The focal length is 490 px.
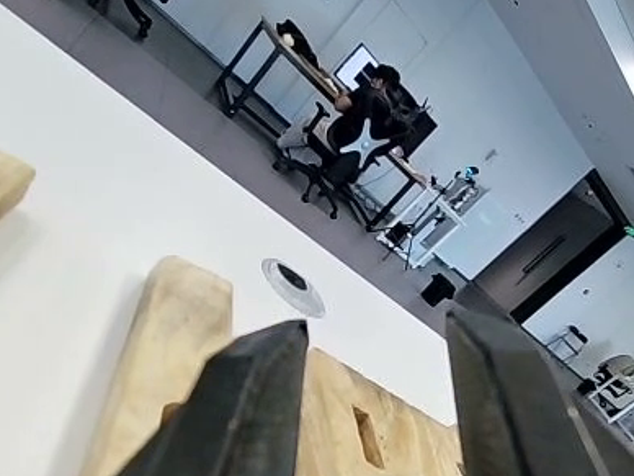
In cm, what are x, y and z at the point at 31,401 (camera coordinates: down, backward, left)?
(5.3, -16.0, 9.2)

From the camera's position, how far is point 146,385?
16.9cm

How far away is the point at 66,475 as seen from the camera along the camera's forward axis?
0.480 feet

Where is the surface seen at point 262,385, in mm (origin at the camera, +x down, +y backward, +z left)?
(21, -70, 8)

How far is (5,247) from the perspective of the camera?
0.207m

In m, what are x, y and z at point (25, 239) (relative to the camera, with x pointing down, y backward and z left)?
(0.002, -0.218, 0.122)

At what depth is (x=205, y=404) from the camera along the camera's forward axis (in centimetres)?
6.5

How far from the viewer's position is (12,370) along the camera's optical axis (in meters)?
0.165

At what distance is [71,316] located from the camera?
20.2cm

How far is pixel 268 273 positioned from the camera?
370 mm

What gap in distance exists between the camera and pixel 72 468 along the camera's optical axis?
14.9 cm

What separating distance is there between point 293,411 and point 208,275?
178mm

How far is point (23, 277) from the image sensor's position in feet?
0.663

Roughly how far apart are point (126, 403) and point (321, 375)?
111 millimetres
